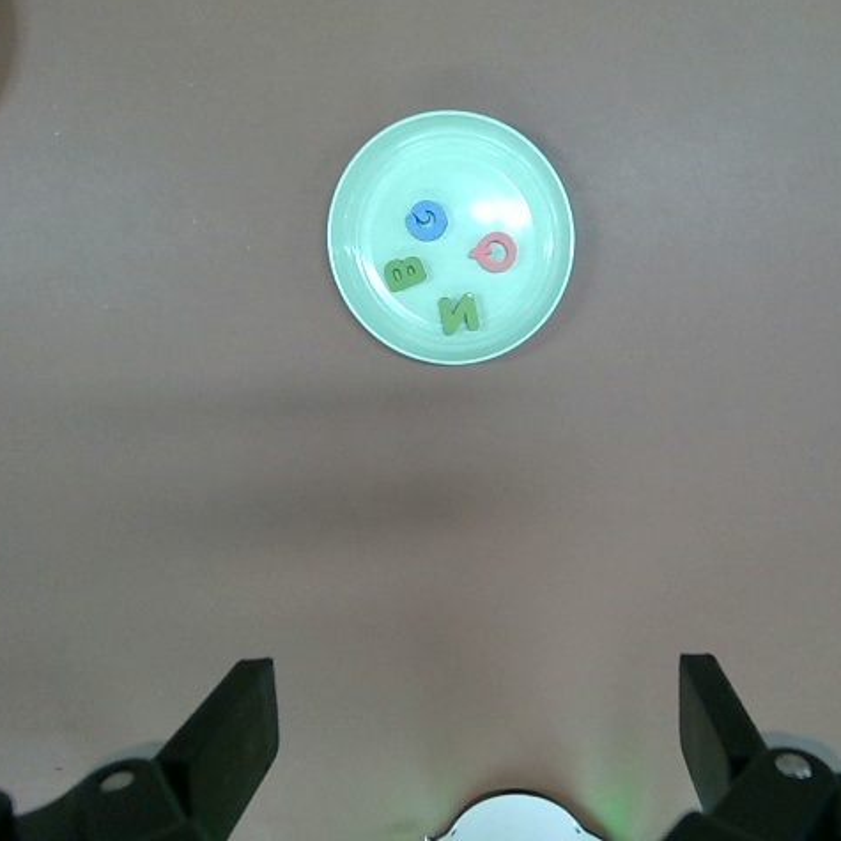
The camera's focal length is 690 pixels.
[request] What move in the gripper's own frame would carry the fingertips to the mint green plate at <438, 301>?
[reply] 0.056m left, 0.109m up, 0.430m forward.
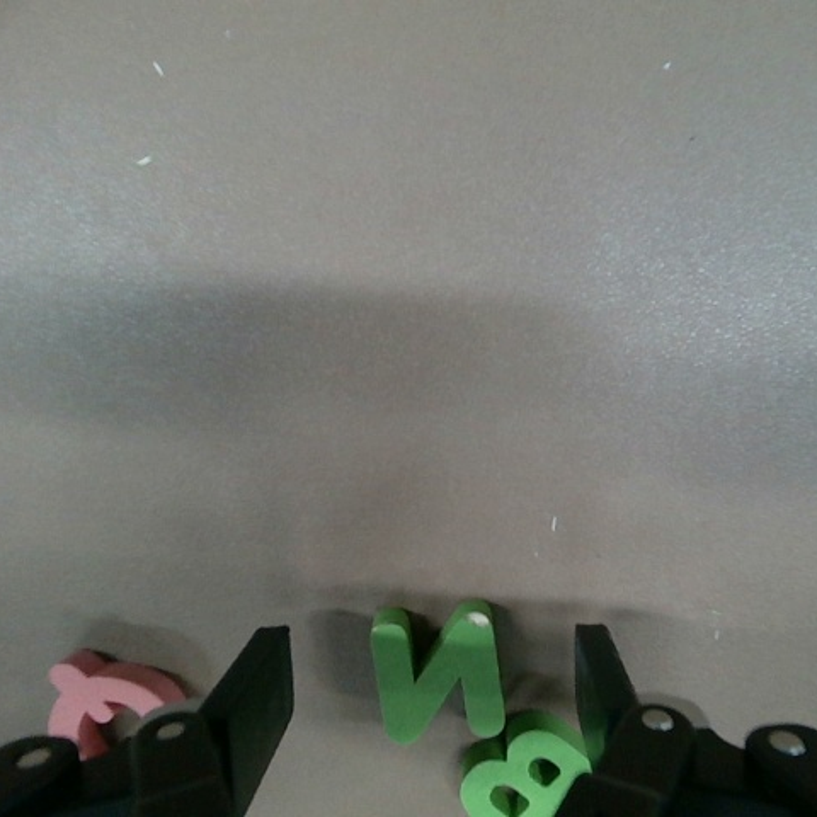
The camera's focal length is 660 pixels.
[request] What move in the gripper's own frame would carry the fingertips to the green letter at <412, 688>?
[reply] 0.004m left, 0.005m down, 0.010m back.
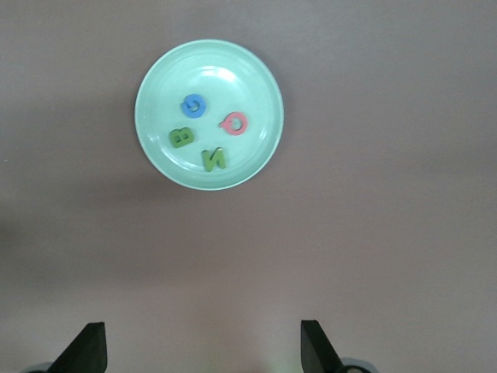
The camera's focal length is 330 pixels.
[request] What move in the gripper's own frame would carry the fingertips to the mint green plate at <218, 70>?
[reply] 0.005m right, 0.207m up, 0.301m forward.
